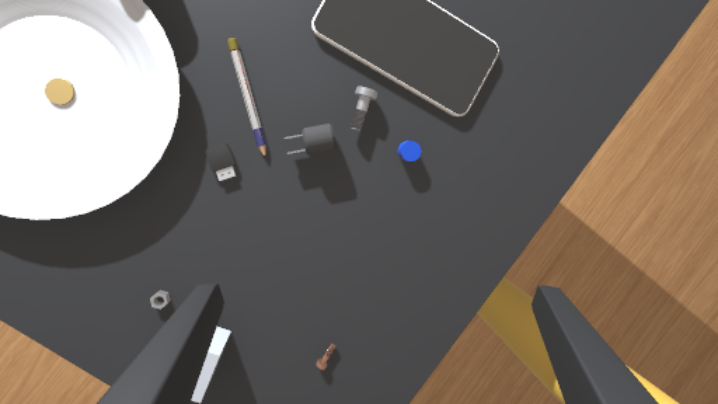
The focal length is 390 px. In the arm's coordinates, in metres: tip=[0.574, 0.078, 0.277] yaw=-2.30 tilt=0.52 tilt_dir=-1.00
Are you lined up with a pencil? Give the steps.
Pencil: pixel (247, 96)
Spot straight below the gripper: (338, 195)
Gap right in the image: about -0.076 m
Gap up in the image: about 0.088 m
Image right, in the arm's axes = (cos(yaw), sin(yaw)) = (cos(-2.30), sin(-2.30)) = (-0.666, -0.746)
Image up, in the arm's axes = (-sin(yaw), cos(yaw)) = (0.746, -0.666)
Move = gap right * image right + gap up * image up = -0.076 * (-0.666, -0.746) + 0.088 * (0.746, -0.666) = (0.116, -0.002) m
New position = tip + move = (0.574, 0.078) + (0.116, -0.002) = (0.690, 0.076) m
Length of the move = sqrt(0.116^2 + (-0.002)^2) = 0.116 m
Lined up (within 0.02 m)? 0.116 >= 0.02, so no
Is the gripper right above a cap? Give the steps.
Cap: pixel (410, 150)
Spot straight below the gripper: (338, 195)
Gap right in the image: about 0.063 m
Gap up in the image: about 0.041 m
Image right, in the arm's axes = (cos(yaw), sin(yaw)) = (cos(-2.30), sin(-2.30)) = (-0.666, -0.746)
Image up, in the arm's axes = (-sin(yaw), cos(yaw)) = (0.746, -0.666)
Move = gap right * image right + gap up * image up = 0.063 * (-0.666, -0.746) + 0.041 * (0.746, -0.666) = (-0.011, -0.074) m
New position = tip + move = (0.574, 0.078) + (-0.011, -0.074) = (0.563, 0.004) m
Length of the move = sqrt((-0.011)^2 + (-0.074)^2) = 0.075 m
Lined up (within 0.02 m)? 0.075 >= 0.02, so no
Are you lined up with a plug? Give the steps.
Plug: pixel (317, 139)
Spot straight below the gripper: (338, 195)
Gap right in the image: about -0.018 m
Gap up in the image: about 0.051 m
Image right, in the arm's axes = (cos(yaw), sin(yaw)) = (cos(-2.30), sin(-2.30)) = (-0.666, -0.746)
Image up, in the arm's axes = (-sin(yaw), cos(yaw)) = (0.746, -0.666)
Move = gap right * image right + gap up * image up = -0.018 * (-0.666, -0.746) + 0.051 * (0.746, -0.666) = (0.050, -0.021) m
New position = tip + move = (0.574, 0.078) + (0.050, -0.021) = (0.624, 0.057) m
Length of the move = sqrt(0.050^2 + (-0.021)^2) = 0.054 m
Lined up (within 0.02 m)? 0.054 >= 0.02, so no
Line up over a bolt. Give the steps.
Bolt: pixel (362, 105)
Spot straight below the gripper: (338, 195)
Gap right in the image: about 0.020 m
Gap up in the image: about 0.080 m
Image right, in the arm's axes = (cos(yaw), sin(yaw)) = (cos(-2.30), sin(-2.30)) = (-0.666, -0.746)
Image up, in the arm's axes = (-sin(yaw), cos(yaw)) = (0.746, -0.666)
Move = gap right * image right + gap up * image up = 0.020 * (-0.666, -0.746) + 0.080 * (0.746, -0.666) = (0.046, -0.068) m
New position = tip + move = (0.574, 0.078) + (0.046, -0.068) = (0.620, 0.010) m
Length of the move = sqrt(0.046^2 + (-0.068)^2) = 0.082 m
Lined up before moving (within 0.02 m)? 0.082 >= 0.02, so no
